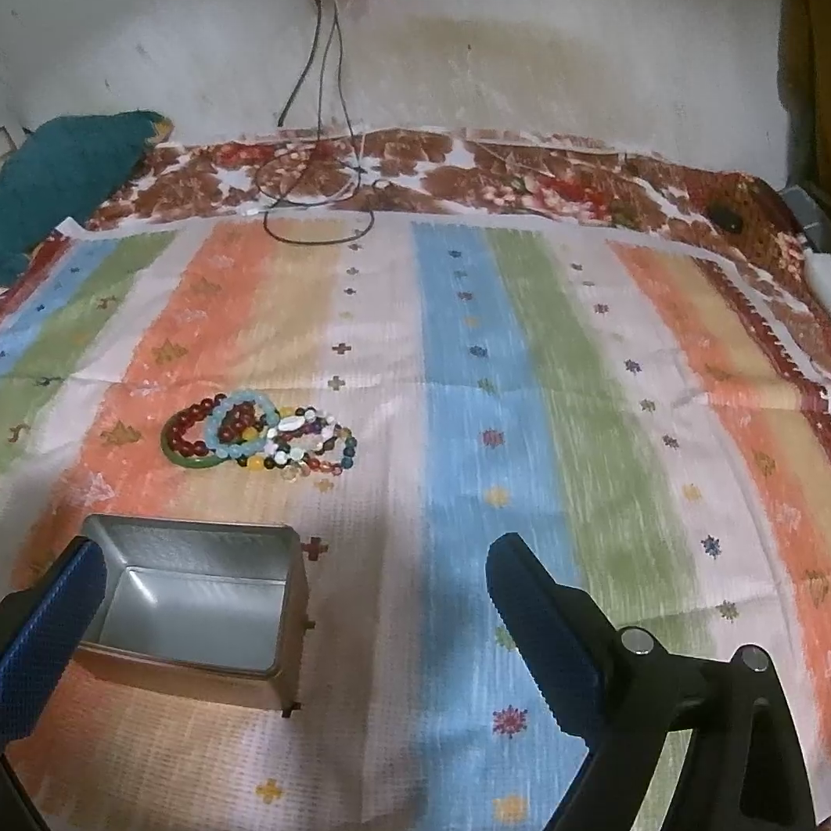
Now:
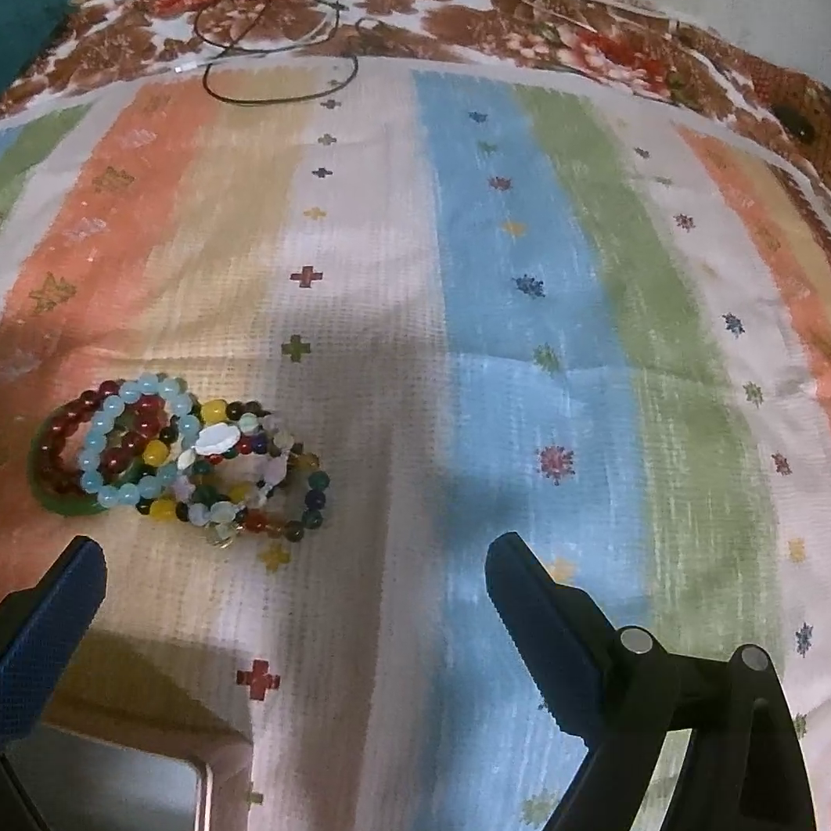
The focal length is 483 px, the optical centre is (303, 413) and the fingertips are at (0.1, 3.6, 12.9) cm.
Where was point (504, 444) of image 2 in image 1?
[459, 429]
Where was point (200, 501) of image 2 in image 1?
[282, 451]
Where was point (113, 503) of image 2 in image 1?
[225, 455]
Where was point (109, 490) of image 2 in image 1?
[223, 446]
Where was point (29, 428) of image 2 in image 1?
[159, 421]
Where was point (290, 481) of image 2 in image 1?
[334, 442]
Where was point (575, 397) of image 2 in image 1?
[505, 405]
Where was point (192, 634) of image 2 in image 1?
[272, 526]
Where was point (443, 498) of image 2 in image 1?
[423, 455]
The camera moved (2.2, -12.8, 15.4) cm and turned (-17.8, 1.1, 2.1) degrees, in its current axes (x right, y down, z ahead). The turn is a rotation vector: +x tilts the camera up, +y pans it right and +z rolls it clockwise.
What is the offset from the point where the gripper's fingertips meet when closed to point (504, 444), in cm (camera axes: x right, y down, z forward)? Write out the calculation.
In image 1: (459, 429)
Lens distortion: small
Without the rotation = (459, 429) rotated by (17.8, -1.1, -2.1) degrees = (453, 270)
Disparity in y = 270 - 444 = -174 px
Pixels from centre = 270 - 413 = -143 px
Depth = (focal length × move down - pixels from centre × move ahead) / disparity = (483 × (-12.8) - (-143) × 15.4) / (-174) = (-6182.4 - (-2202.2)) / (-174) = -3980.2 / (-174) = 22.9 cm
Right of the camera ≈ 10.1 cm
Down from the camera ≈ 1.6 cm
Offset = (right, down, depth) - fingertips = (10.1, 1.6, 22.9) - (0.1, 3.6, 12.9) = (10.0, -2.0, 10.0) cm
Between the fingers? no
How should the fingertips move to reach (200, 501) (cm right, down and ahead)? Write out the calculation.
In image 1: (282, 451)
Lens distortion: small
Without the rotation = (282, 451) rotated by (17.8, -1.1, -2.1) degrees = (271, 300)
Disparity in y = 300 - 501 = -201 px
Pixels from centre = 300 - 413 = -113 px
Depth = (focal length × move down - pixels from centre × move ahead) / disparity = (483 × (-12.8) - (-113) × 15.4) / (-201) = (-6182.4 - (-1740.2)) / (-201) = -4442.2 / (-201) = 22.1 cm
Right of the camera = (x - centre x) × depth / focal length = (200 - 303) × 22.1 / 483 = -4.7 cm
Down from the camera = (y - centre y) × depth / focal length = (501 - 413) × 22.1 / 483 = 4.0 cm
Offset = (right, down, depth) - fingertips = (-4.7, 4.0, 22.1) - (0.1, 3.6, 12.9) = (-4.8, 0.4, 9.2) cm
Between the fingers? no
